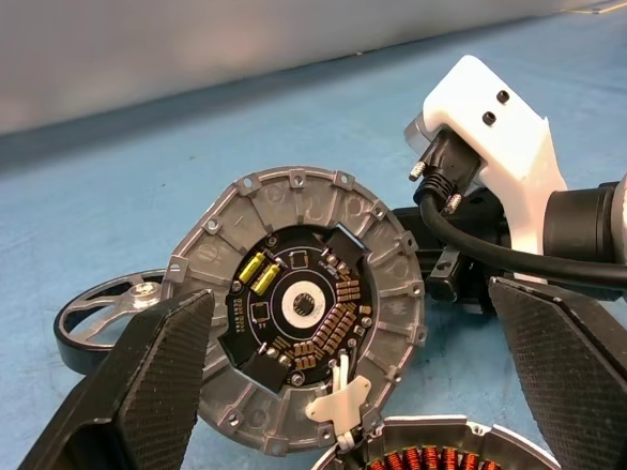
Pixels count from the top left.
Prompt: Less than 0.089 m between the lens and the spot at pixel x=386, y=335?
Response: no

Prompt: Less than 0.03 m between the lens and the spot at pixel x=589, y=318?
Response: no

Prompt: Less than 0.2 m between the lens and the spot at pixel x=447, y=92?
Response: yes

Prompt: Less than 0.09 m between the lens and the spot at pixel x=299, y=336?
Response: no

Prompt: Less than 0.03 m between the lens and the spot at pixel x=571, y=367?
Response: no

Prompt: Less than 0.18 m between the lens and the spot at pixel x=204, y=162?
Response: no

